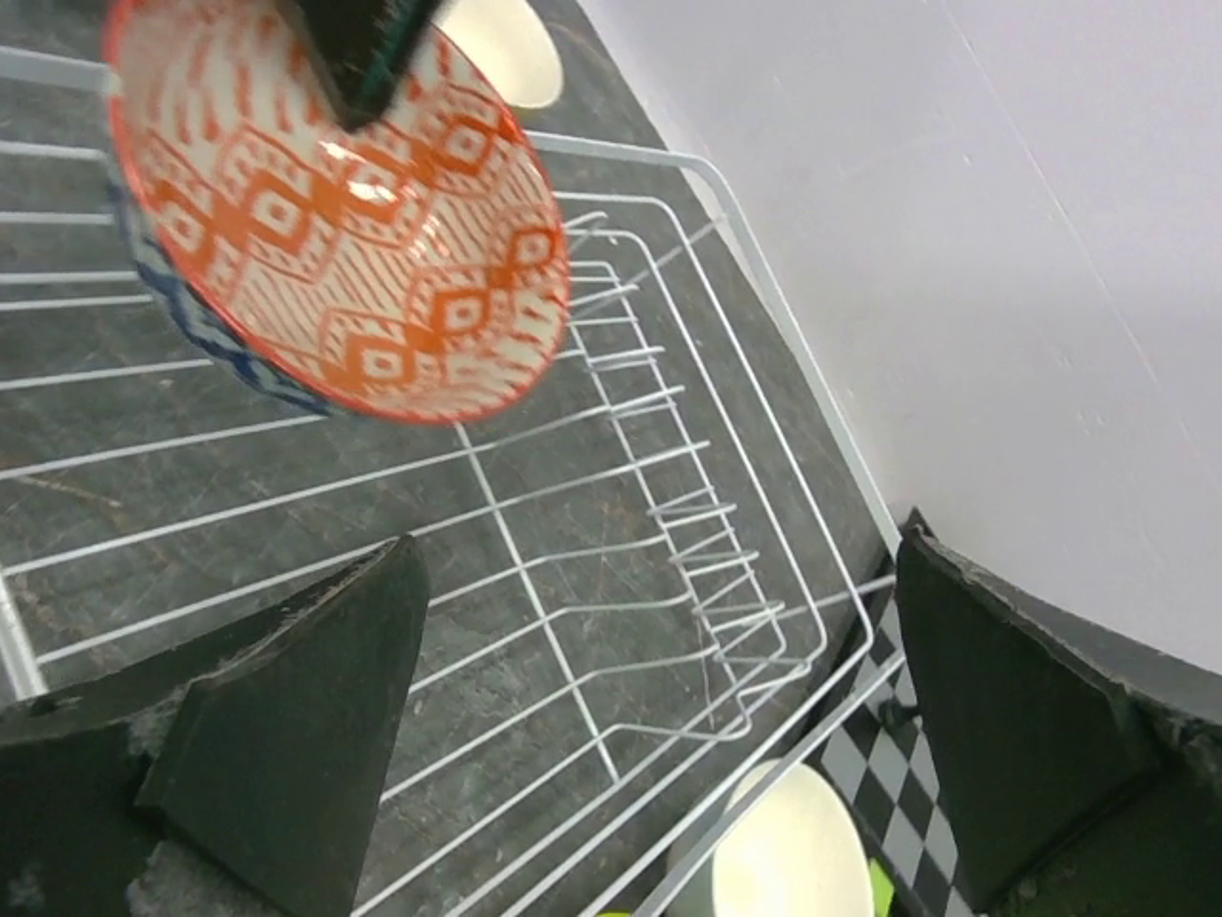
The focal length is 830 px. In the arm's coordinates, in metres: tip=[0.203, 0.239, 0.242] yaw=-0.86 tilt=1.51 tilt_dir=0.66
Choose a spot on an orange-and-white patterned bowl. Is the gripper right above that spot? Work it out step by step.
Orange-and-white patterned bowl: at (365, 243)
Where the gripper would land: (213, 781)
Offset right in the picture ~ -0.043 m, after correcting for the viewing angle (in raw pixels, the point is right of the landing spot)
Offset up in the picture ~ 0.117 m
Picture right, in the arm's axes = (cos(yaw), sin(yaw)) = (cos(-0.86), sin(-0.86)) = (0.652, -0.758)
Picture up, in the arm's axes = (-sin(yaw), cos(yaw)) = (0.758, 0.652)
Move = offset right * picture right + offset up * picture up = -0.043 * (0.652, -0.758) + 0.117 * (0.758, 0.652) = (0.061, 0.109) m
Target = tip + move = (0.203, 0.239) + (0.061, 0.109) = (0.264, 0.348) m
Length of the move = sqrt(0.061**2 + 0.109**2) = 0.125 m
Lined up (within 0.02 m)? 0.125 >= 0.02, so no
